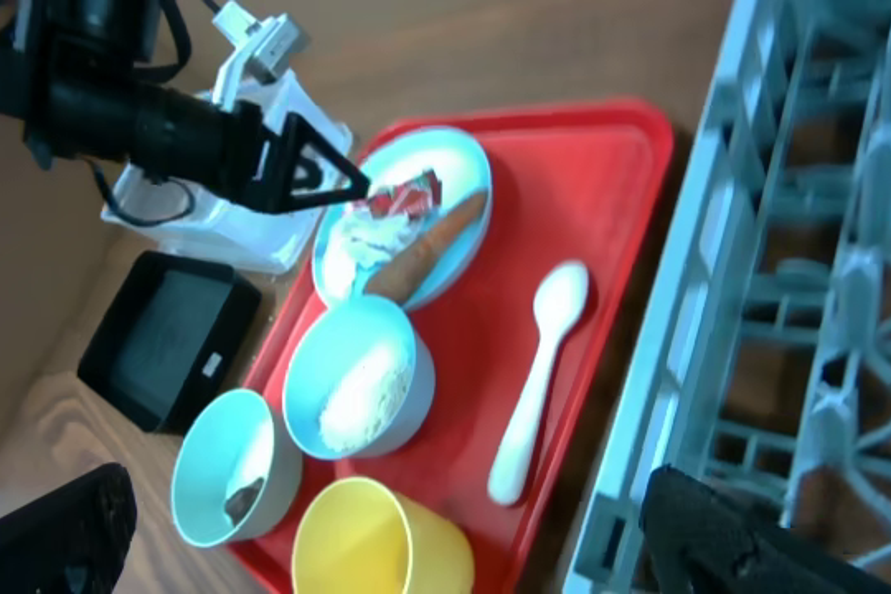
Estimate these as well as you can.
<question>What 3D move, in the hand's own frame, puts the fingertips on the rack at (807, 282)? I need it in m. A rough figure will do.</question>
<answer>The gripper should go 0.20 metres right, 0.03 metres down and 0.16 metres forward.</answer>
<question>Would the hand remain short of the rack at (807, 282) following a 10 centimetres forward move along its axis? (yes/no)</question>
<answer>yes</answer>
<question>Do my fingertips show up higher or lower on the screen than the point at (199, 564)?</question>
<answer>In the frame, the fingertips appear higher than the point at (199, 564).</answer>
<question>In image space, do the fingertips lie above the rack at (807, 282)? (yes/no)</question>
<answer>No.</answer>
